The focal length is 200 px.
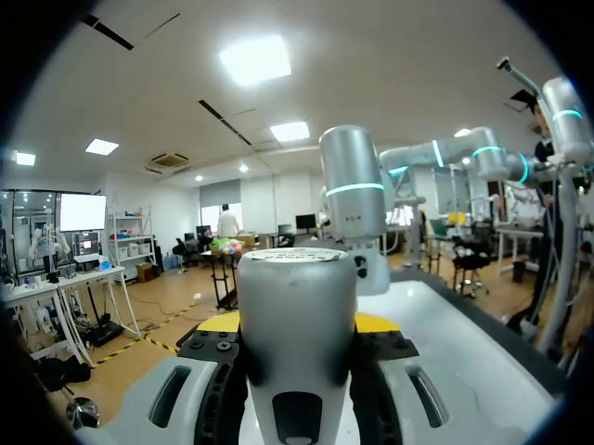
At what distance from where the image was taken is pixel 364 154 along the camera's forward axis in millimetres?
284

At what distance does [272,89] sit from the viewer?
75.03 inches

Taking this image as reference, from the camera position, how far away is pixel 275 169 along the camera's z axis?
4894 mm

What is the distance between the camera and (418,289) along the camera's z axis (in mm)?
570

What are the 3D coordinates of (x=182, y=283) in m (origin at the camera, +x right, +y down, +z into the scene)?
(-2.336, 1.058, 3.245)

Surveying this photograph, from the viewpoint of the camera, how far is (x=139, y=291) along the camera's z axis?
2535mm

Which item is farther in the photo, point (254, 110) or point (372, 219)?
point (254, 110)

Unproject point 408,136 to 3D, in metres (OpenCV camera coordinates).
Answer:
(2.198, -1.904, 3.281)

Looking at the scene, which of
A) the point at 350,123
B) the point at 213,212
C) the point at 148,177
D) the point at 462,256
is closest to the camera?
the point at 462,256

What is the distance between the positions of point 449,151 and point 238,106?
2.528 metres

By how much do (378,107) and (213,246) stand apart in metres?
3.009

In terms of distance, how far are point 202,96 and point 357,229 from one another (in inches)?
98.39

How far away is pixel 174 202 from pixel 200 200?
2.756 ft

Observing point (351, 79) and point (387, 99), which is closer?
point (351, 79)

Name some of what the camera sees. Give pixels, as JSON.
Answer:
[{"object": "probe", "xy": [298, 335]}]

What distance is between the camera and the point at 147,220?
3.816 meters

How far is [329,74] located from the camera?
168.4 centimetres

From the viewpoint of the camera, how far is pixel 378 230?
0.288 m
